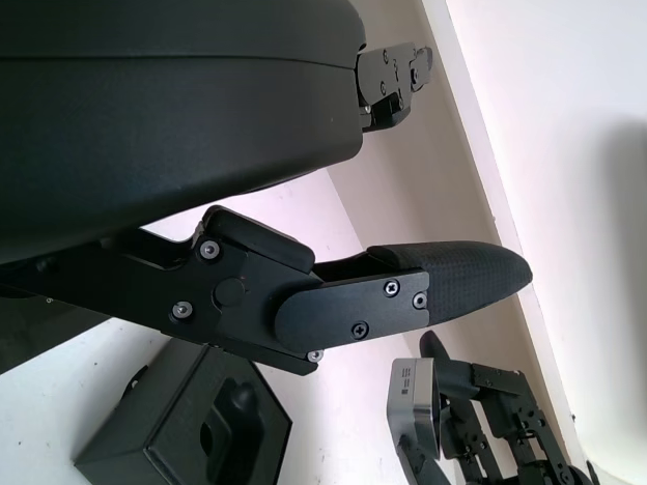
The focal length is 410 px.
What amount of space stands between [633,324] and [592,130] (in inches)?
11.25

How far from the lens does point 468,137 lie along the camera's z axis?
1.501 feet

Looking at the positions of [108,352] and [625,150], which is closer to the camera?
[108,352]

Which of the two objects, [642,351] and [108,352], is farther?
[642,351]

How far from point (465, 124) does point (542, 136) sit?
0.359 feet

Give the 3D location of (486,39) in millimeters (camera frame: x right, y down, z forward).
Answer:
(185, -230, 455)

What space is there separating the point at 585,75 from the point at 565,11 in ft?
0.24

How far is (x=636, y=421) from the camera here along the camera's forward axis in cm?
62.2

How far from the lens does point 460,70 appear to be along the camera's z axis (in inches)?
17.14

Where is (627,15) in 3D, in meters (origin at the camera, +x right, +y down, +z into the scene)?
(0.321, -0.240, 0.423)

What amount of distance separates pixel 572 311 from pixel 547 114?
10.97 inches

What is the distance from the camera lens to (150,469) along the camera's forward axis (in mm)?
155

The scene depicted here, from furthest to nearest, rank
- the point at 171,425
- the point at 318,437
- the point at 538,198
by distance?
the point at 538,198 → the point at 318,437 → the point at 171,425

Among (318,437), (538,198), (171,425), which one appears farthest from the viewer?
(538,198)

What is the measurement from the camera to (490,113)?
1.589 feet

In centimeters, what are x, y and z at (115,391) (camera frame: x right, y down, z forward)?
(-9.6, 6.9, 18.7)

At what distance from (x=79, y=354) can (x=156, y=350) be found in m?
0.05

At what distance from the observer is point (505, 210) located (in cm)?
47.8

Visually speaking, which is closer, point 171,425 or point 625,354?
point 171,425

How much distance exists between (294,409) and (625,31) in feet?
1.68

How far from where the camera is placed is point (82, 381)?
0.17m

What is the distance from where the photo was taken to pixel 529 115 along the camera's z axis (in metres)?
0.48

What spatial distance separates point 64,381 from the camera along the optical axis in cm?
16.6
